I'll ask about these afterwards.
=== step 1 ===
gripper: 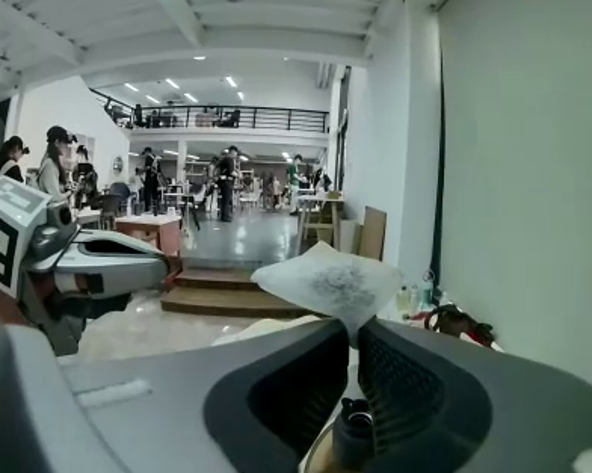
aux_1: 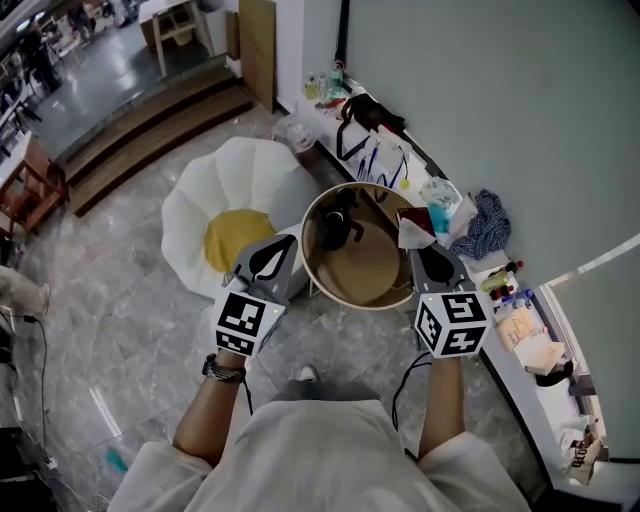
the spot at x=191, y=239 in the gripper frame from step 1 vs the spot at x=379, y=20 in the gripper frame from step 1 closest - The spot at x=379, y=20 in the gripper frame from step 1.
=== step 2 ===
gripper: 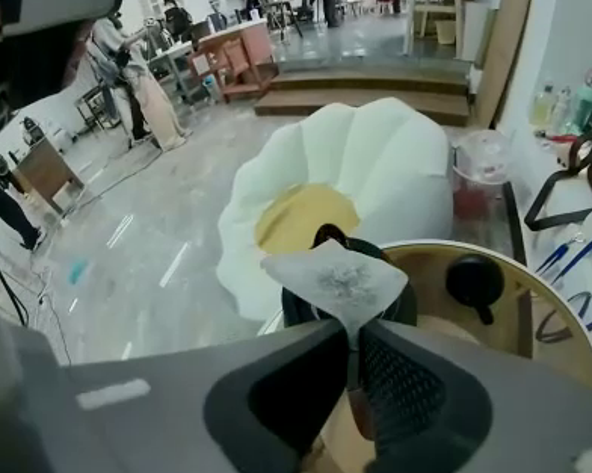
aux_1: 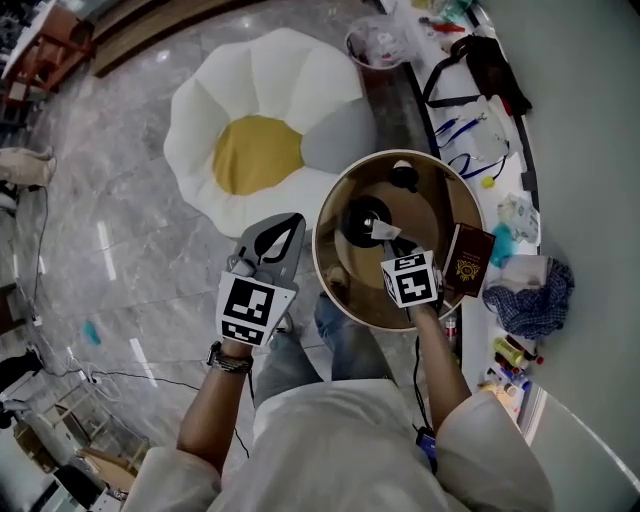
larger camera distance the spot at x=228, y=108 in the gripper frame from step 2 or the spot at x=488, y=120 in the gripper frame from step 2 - The spot at x=228, y=108 in the gripper frame from step 2.
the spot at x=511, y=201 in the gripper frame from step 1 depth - 0.67 meters.
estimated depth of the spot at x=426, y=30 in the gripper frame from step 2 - 1.72 meters.
